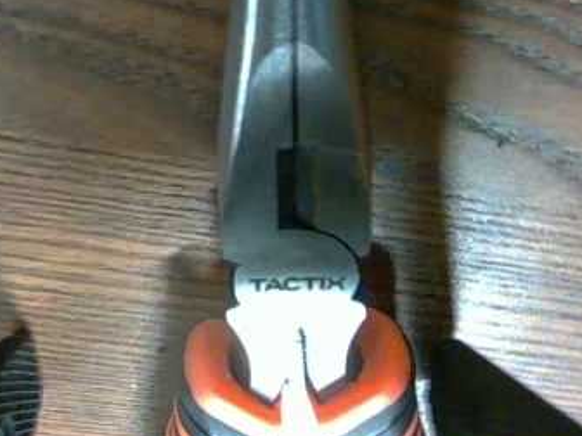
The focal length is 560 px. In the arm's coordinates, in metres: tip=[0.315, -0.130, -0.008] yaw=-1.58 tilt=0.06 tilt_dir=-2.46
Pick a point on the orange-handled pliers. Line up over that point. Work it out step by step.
Orange-handled pliers: pixel (293, 153)
Where the gripper would land: (231, 367)
Gap right in the picture ≈ 0.007 m
Gap up in the picture ≈ 0.046 m
Picture right, in the arm's axes = (cos(yaw), sin(yaw)) = (cos(-1.58), sin(-1.58)) = (-0.009, -1.000)
Picture up, in the arm's axes = (-sin(yaw), cos(yaw)) = (1.000, -0.009)
Move = gap right × picture right + gap up × picture up = 0.007 × (-0.009, -1.000) + 0.046 × (1.000, -0.009) = (0.046, -0.007) m
Goal = tip + move = (0.315, -0.130) + (0.046, -0.007) = (0.361, -0.137) m
Distance to move = √(0.046² + (-0.007)²) = 0.047 m
Lined up before moving (within 0.02 m)? 0.047 ≥ 0.02, so no
